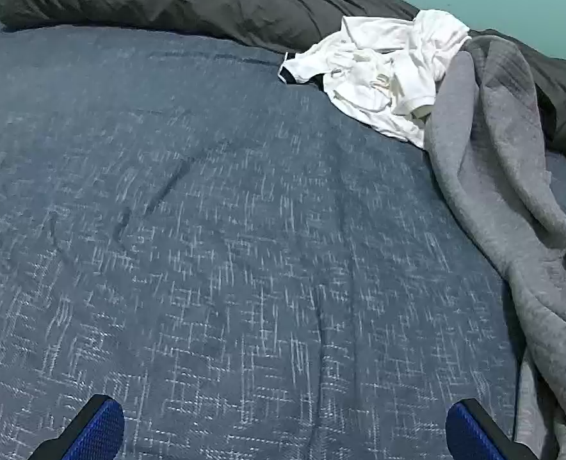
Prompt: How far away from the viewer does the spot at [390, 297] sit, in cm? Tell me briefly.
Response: The camera is 26.9 centimeters from the spot at [390, 297].

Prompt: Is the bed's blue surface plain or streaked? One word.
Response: Streaked

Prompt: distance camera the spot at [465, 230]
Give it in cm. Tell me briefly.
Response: The camera is 37.8 centimeters from the spot at [465, 230].

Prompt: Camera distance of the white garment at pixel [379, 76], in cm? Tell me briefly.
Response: 57.5 centimeters, roughly.

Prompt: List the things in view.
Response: A blue bed cover, a white garment, a grey cloth, dark bunched bedding, a pale green wall and two gripper fingertips.

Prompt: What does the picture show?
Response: A robot gripper's view of a bed with a streaked dark blue cover, a crumpled white garment and a bunched grey cloth near its edges.

